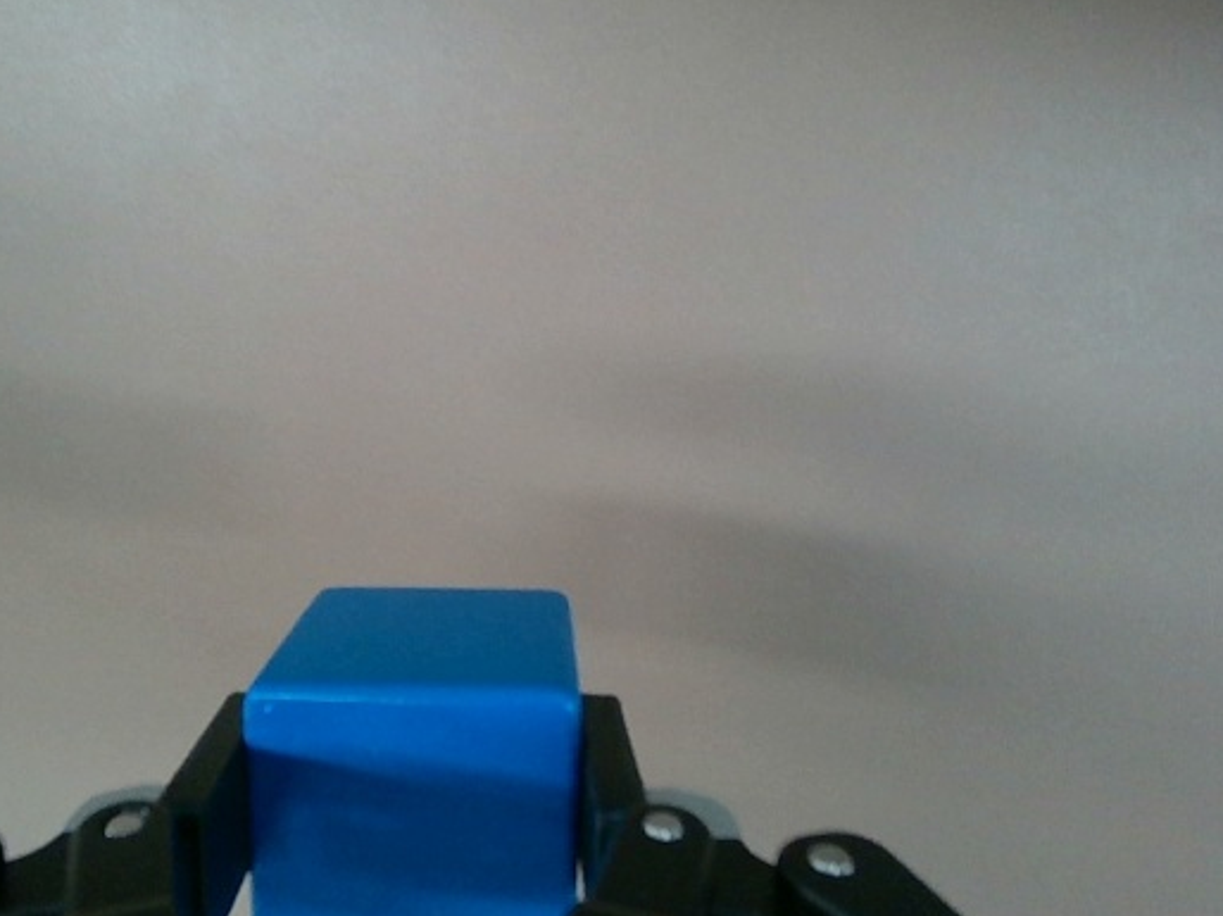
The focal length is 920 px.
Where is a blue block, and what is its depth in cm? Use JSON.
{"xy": [412, 714], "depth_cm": 13.4}
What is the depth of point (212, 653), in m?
0.42
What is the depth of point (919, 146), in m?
0.36
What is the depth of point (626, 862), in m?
0.11
